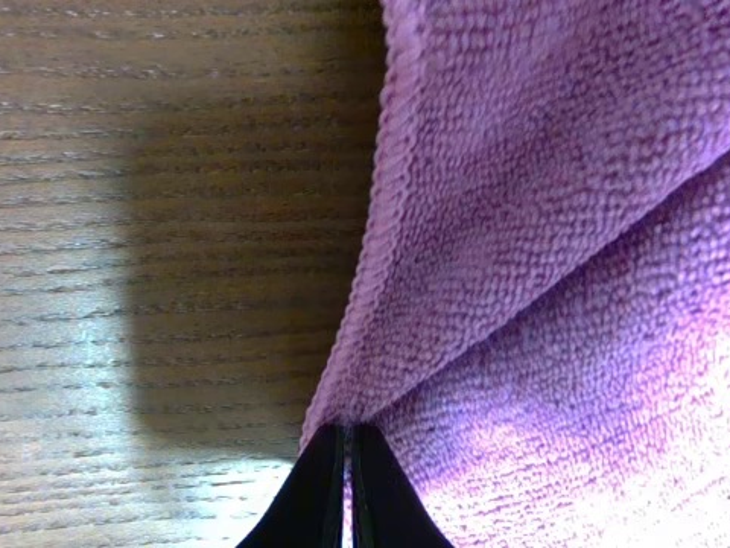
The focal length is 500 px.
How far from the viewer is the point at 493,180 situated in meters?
0.076

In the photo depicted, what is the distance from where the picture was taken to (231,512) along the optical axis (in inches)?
3.79

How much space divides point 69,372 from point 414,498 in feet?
0.203

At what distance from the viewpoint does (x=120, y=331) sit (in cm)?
8.2

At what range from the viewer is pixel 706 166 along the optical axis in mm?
77

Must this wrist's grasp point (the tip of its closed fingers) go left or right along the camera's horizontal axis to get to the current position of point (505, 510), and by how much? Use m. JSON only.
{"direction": "right", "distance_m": 0.033}

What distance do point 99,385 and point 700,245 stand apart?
10.3cm

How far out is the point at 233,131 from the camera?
76 mm

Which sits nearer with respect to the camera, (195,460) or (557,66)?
(557,66)

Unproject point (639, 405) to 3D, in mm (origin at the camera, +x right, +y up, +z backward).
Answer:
(49, -24, -91)

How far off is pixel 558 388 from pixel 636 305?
0.019 metres

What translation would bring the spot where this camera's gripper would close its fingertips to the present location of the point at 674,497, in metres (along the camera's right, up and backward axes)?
(0.068, -0.011, -0.007)

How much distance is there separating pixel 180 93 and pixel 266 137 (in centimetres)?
1.4

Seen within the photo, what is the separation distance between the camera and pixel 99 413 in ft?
0.282

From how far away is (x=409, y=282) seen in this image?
0.261 feet

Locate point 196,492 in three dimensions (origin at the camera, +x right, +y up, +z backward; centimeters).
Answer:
(-3.3, -4.2, -9.4)

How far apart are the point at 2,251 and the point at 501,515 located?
0.333 feet

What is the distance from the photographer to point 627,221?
0.078 m

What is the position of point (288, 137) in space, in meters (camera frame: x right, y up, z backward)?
(-0.012, 0.022, -0.078)

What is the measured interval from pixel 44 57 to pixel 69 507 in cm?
7.9

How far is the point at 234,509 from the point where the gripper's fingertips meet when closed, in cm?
2.4

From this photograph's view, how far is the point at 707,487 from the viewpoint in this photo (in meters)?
0.102
